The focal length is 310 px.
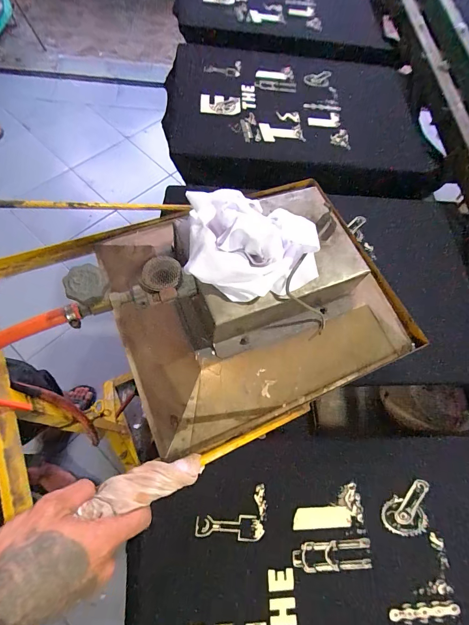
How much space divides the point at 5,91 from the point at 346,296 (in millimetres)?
1966

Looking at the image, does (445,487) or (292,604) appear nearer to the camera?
(292,604)

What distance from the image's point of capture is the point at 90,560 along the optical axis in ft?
0.785

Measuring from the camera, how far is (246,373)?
41.3 cm

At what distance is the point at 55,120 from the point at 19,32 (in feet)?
2.147

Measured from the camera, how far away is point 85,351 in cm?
126.6

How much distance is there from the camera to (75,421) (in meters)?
0.670

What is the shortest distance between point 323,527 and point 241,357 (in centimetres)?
26.4

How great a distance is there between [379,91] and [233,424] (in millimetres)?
921

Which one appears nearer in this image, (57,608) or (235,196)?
(57,608)

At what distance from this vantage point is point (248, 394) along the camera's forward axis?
1.375 feet

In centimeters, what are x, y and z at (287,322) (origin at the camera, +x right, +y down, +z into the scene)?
(7.2, 1.3, 42.3)

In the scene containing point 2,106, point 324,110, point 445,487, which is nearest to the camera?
point 445,487

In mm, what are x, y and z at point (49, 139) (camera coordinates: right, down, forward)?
(-964, -898, 1622)

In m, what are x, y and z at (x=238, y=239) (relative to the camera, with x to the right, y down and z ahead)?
(0.004, -0.075, 0.320)

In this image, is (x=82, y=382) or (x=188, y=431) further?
(x=82, y=382)

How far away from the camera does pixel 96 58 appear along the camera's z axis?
68.97 inches

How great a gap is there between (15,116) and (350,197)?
1747 mm

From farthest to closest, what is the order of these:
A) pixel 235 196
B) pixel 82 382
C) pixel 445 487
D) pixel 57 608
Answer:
pixel 82 382 → pixel 445 487 → pixel 235 196 → pixel 57 608

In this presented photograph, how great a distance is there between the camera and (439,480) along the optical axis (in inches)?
21.46

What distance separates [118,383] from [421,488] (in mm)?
1106

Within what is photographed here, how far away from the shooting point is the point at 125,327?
1.483ft

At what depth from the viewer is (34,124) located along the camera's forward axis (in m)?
1.583
